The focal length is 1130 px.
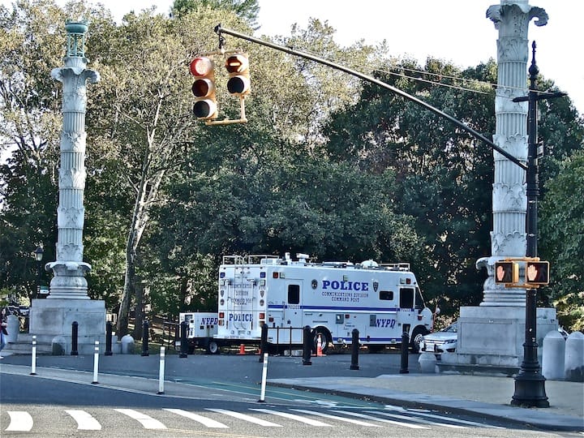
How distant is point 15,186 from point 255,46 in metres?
15.5

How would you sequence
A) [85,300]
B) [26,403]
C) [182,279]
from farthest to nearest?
[182,279], [85,300], [26,403]

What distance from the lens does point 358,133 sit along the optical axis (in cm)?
6253

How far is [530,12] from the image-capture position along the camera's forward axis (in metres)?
31.5

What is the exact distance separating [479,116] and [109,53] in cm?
1918

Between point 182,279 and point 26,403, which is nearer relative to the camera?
point 26,403

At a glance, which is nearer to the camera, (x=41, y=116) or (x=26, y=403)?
(x=26, y=403)

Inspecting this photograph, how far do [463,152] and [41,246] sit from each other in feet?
73.8

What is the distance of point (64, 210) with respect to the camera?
42.6 metres

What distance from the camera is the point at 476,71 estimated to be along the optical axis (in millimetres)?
60469

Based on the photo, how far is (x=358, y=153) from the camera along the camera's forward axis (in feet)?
207

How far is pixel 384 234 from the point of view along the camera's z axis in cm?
5347

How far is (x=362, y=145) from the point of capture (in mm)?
62312

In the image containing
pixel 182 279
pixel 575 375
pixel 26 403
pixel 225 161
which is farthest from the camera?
pixel 182 279

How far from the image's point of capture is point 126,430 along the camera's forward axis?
49.5 feet

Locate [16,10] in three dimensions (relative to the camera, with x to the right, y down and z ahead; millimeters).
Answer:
(-14062, -10624, 57844)

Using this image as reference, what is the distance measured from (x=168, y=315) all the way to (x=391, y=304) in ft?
80.7

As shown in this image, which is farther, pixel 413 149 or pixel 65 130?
pixel 413 149

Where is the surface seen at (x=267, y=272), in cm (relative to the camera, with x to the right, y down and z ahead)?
(-89, 190, 4056)

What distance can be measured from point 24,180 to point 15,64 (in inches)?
281

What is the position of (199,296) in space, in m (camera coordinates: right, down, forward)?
(-5.10, 4.26, 62.25)

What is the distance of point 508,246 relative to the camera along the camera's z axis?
31.5 m

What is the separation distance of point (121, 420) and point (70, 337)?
84.3 feet
